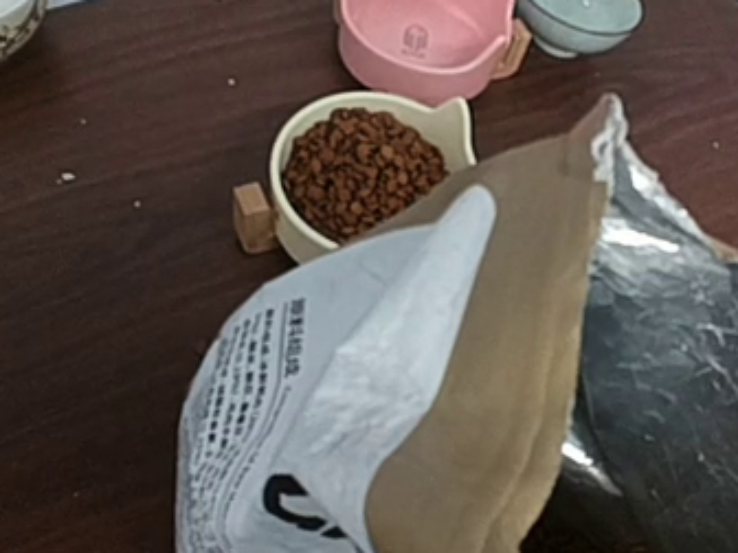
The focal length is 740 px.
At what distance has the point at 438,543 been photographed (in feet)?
0.291

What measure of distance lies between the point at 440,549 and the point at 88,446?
341 millimetres

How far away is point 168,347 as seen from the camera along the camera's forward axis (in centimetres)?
41.8

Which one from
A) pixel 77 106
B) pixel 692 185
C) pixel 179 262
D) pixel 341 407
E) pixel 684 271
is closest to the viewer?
pixel 341 407

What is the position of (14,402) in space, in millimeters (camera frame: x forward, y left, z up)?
(386, 203, -70)

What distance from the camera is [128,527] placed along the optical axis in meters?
0.363

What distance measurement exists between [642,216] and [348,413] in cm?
6.9

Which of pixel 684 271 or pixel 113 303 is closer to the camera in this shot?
pixel 684 271

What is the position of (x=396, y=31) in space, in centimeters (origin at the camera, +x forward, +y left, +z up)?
(54.2, -1.7, 18.5)

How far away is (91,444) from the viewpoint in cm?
38.2

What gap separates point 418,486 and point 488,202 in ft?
0.195

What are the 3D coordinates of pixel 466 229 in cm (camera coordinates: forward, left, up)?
(13.5, -1.8, 0.9)

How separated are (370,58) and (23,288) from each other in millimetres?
272

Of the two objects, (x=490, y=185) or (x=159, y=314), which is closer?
(x=490, y=185)

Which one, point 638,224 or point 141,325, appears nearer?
point 638,224

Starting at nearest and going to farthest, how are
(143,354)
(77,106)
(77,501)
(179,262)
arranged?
1. (77,501)
2. (143,354)
3. (179,262)
4. (77,106)

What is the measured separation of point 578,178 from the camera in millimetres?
124

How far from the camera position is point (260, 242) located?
1.459ft

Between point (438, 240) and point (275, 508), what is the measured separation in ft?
0.190

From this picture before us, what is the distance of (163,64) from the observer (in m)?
0.526

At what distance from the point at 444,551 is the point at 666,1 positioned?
2.392 feet

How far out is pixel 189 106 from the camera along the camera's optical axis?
50.9 cm

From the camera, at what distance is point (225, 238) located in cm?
45.9
